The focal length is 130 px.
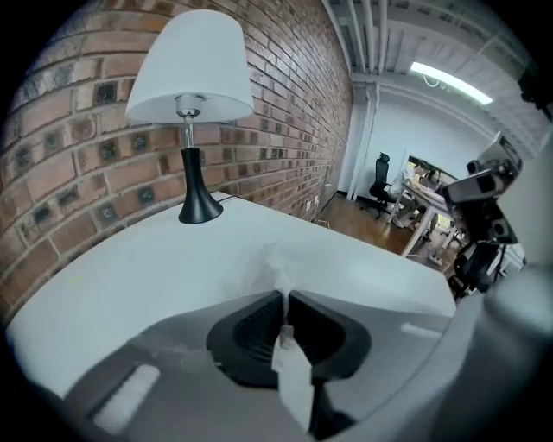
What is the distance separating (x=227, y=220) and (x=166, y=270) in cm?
13.6

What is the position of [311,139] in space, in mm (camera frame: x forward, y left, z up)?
(842, -223, 630)

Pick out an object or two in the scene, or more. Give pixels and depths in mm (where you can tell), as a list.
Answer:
- tissue (279,269)
- white tabletop (155,267)
- brick wall (293,113): 558 mm

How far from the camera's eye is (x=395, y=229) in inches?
69.25

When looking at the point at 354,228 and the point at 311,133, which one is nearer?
the point at 311,133

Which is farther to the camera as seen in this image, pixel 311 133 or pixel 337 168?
pixel 337 168

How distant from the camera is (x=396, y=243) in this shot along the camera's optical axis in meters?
1.43

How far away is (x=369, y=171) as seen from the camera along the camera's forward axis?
231.8 cm

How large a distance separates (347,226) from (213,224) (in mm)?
1820

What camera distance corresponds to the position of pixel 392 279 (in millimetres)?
143

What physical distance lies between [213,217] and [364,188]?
3.09m

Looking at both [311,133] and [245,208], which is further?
[311,133]

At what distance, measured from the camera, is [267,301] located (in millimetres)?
86

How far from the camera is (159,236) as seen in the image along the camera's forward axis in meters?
0.18

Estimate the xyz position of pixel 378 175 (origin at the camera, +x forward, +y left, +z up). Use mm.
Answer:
(2028, -1809, 930)

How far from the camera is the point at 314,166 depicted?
1048mm

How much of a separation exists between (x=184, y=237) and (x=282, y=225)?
17.2 centimetres

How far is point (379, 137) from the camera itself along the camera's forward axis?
6.289 feet
